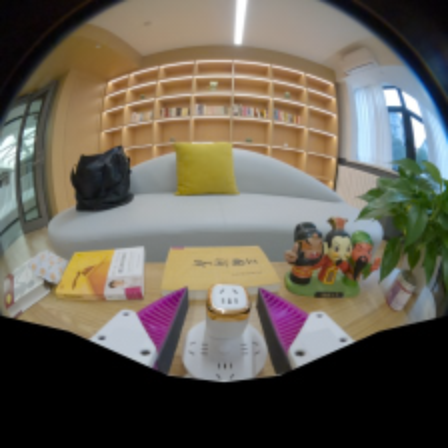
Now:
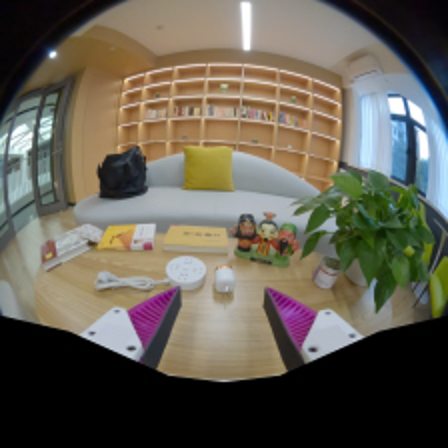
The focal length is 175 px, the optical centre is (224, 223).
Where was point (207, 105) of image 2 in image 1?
[195, 104]
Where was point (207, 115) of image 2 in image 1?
[196, 114]
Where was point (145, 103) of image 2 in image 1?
[129, 105]
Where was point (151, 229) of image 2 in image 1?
[137, 256]
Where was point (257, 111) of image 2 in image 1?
[249, 108]
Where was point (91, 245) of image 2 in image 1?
[49, 286]
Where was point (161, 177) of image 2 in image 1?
[148, 181]
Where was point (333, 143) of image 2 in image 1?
[329, 138]
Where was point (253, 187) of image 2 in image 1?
[259, 188]
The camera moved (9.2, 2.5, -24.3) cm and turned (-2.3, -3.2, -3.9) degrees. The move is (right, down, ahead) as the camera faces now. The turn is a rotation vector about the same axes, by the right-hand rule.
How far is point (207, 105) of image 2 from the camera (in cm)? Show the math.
In image 1: (195, 104)
Lens distortion: too large to triangulate
Depth ≈ 228.5 cm
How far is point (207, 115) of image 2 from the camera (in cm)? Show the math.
In image 1: (196, 114)
Lens distortion: too large to triangulate
Depth ≈ 235.1 cm
